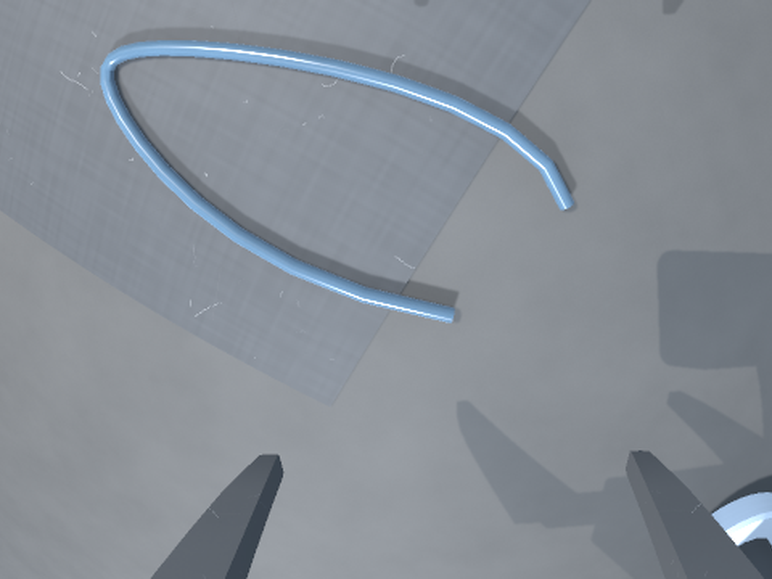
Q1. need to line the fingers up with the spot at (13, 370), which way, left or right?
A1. For the spot at (13, 370), it's left.

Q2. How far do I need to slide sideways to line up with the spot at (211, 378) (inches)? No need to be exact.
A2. 5 inches left or so.

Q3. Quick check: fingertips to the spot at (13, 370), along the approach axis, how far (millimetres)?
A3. Approximately 107 millimetres.

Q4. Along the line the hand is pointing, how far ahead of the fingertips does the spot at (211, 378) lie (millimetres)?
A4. Around 109 millimetres forward.

